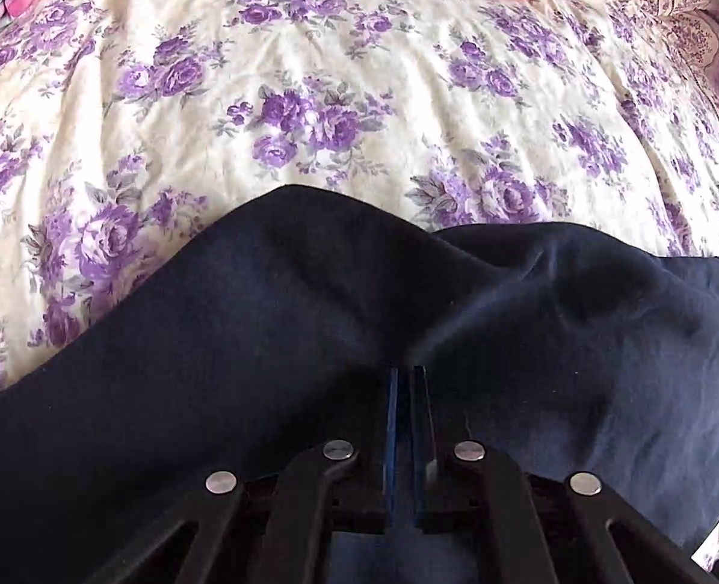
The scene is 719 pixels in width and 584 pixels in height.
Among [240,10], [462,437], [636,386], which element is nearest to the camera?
[462,437]

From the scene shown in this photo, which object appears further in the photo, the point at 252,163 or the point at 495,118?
the point at 495,118

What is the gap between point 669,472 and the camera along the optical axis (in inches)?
4.69

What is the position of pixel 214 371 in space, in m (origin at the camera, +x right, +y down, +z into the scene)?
(-0.041, 0.022, 0.097)

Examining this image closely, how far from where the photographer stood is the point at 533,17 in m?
0.196

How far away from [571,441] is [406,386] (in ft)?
0.227

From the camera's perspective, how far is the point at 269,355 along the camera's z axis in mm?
102

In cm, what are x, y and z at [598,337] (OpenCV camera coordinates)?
(9.2, 1.8, 12.1)

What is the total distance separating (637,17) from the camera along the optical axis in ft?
0.920

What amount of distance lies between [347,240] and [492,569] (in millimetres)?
94

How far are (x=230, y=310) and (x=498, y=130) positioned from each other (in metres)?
0.140

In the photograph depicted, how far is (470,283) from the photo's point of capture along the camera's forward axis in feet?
0.371

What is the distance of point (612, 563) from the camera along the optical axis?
0.125 feet

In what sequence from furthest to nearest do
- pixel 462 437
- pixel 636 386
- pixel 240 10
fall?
pixel 240 10 → pixel 636 386 → pixel 462 437

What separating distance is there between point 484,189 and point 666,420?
0.140 m

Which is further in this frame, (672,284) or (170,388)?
(672,284)

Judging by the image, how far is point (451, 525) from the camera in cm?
6.3

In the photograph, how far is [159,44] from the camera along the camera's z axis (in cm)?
12.7

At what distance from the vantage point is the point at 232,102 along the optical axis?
12.8 cm

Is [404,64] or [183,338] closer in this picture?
[183,338]

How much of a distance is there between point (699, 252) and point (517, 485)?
0.857 feet

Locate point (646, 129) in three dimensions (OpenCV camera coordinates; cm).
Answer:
(22.1, -12.9, 20.4)

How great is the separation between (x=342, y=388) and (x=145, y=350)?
59 mm
